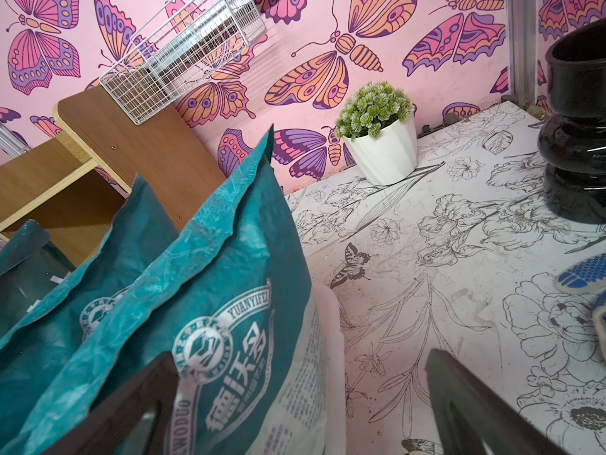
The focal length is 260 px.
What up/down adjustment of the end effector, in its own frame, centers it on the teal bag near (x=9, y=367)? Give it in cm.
down by 3.4 cm
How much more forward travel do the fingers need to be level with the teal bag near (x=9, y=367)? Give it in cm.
2.3 cm
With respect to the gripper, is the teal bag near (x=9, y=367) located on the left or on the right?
left
